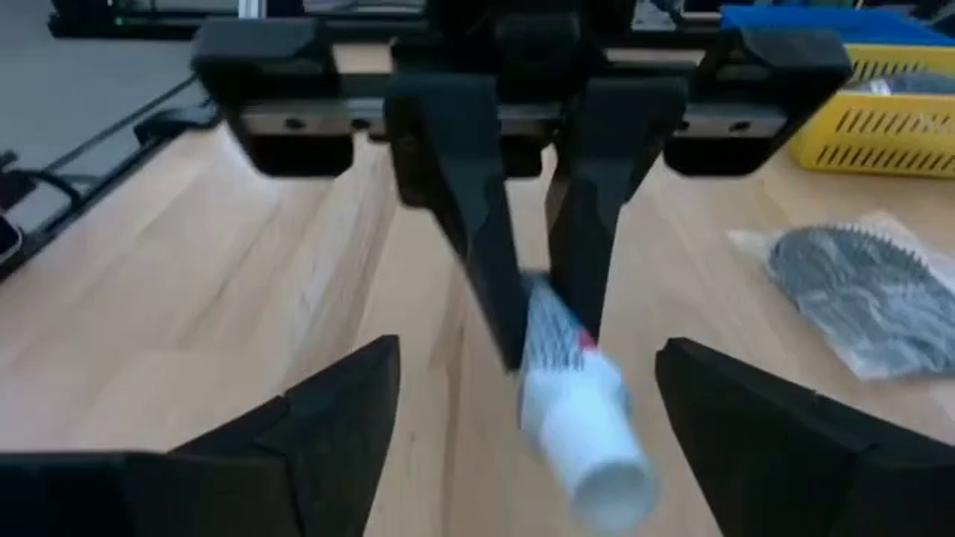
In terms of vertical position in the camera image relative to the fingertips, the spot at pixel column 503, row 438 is further down.
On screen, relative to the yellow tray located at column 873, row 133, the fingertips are lower.
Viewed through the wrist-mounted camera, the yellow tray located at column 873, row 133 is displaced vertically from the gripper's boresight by 1.2 inches up.
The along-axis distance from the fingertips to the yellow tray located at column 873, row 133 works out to 8.3 inches.
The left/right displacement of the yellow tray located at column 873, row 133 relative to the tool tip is 9.0 inches right.
